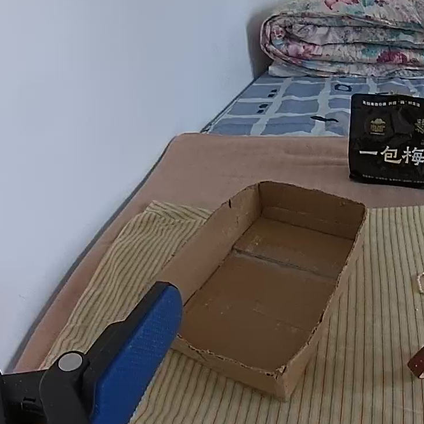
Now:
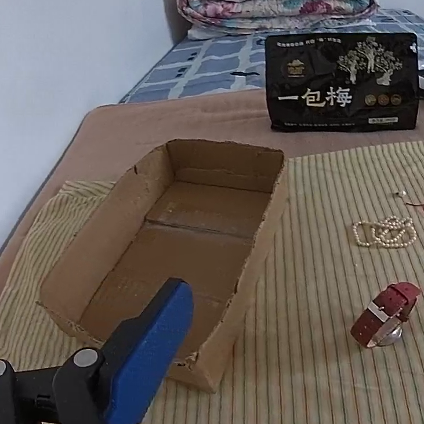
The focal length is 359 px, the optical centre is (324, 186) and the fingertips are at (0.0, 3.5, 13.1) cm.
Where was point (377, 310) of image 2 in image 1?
out of view
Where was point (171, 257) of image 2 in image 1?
[256, 284]
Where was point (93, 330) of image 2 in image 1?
[191, 339]
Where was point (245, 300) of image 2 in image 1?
[322, 330]
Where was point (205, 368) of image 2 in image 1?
[286, 380]
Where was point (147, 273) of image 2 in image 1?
[232, 296]
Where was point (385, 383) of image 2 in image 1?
out of view
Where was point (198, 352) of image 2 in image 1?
[285, 366]
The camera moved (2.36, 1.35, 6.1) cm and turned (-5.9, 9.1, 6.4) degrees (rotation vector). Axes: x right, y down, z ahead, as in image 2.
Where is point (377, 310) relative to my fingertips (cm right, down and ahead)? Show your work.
In image 1: out of view, so can't triangulate
Estimated depth ≈ 24.4 cm
Right of the camera ≈ 3.8 cm
Down from the camera ≈ 8.9 cm
Offset = (right, down, depth) − fingertips = (3.8, 8.9, 24.4) − (0.0, 3.5, 13.1) = (3.8, 5.4, 11.3) cm
Is that point where the fingertips would close? no
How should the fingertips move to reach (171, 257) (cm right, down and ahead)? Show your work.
In image 1: (256, 284)
Lens distortion: too large to triangulate
Estimated depth ≈ 33.9 cm
Right of the camera ≈ -15.6 cm
Down from the camera ≈ 7.3 cm
Offset = (right, down, depth) − fingertips = (-15.6, 7.3, 33.9) − (0.0, 3.5, 13.1) = (-15.6, 3.8, 20.8) cm
Is that point where the fingertips would close? no
